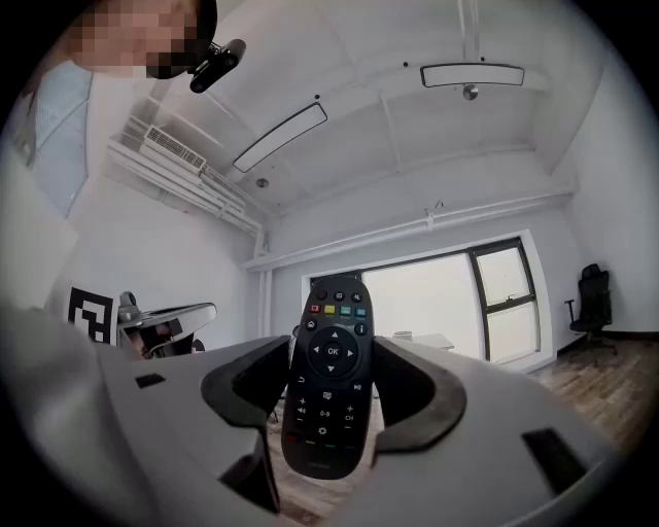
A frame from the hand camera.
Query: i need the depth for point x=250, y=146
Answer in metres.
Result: Looks like 1.31 m.
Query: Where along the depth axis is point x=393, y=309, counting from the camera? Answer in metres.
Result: That's 2.10 m.
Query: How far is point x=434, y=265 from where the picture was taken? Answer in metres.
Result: The camera is 2.00 m from point x=434, y=265.
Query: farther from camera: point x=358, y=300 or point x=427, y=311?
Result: Probably point x=427, y=311.
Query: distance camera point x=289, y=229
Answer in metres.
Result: I'd estimate 2.79 m.
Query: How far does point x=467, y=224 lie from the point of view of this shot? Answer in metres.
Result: Somewhere near 1.60 m.
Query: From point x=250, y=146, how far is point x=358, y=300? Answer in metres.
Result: Around 1.94 m.
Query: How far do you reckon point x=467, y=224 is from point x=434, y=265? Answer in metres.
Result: It's about 0.72 m.
